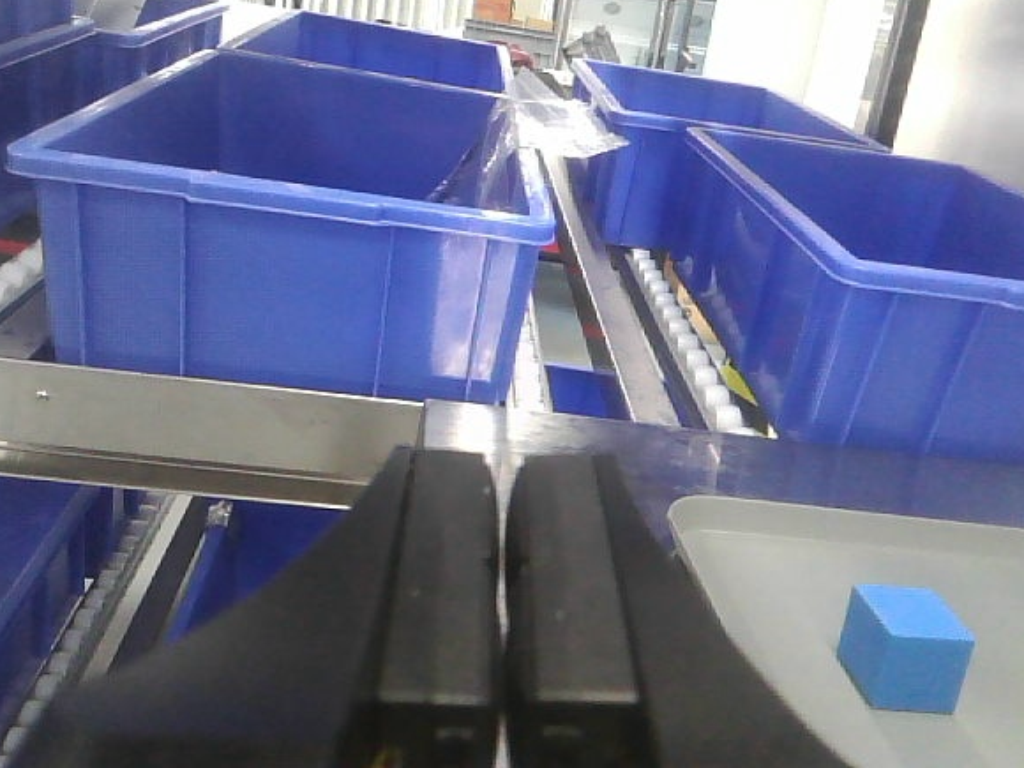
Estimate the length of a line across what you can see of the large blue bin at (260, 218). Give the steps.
Actual size ≈ 32.4 cm
Endpoints: (40, 195), (536, 248)
Size in the image = √((536 - 40)² + (248 - 195)²) = 499 px
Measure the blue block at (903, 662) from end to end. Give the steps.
Actual size ≈ 4.8 cm
Endpoints: (900, 708), (910, 589)
Size in the image = √((910 - 900)² + (708 - 589)²) = 119 px
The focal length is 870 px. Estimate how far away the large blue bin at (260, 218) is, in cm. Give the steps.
Distance from the camera = focal length · actual size / size in the image = 870 · 32.4 / 499 = 56.5 cm
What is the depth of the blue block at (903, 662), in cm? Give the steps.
Distance from the camera = focal length · actual size / size in the image = 870 · 4.8 / 119 = 35.1 cm
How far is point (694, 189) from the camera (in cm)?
100.9
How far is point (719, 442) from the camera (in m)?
0.620
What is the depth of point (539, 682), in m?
0.074
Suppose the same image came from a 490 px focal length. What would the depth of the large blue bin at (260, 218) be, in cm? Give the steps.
Distance from the camera = focal length · actual size / size in the image = 490 · 32.4 / 499 = 31.8 cm
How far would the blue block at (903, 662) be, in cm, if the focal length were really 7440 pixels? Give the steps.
Distance from the camera = focal length · actual size / size in the image = 7440 · 4.8 / 119 = 300.1 cm
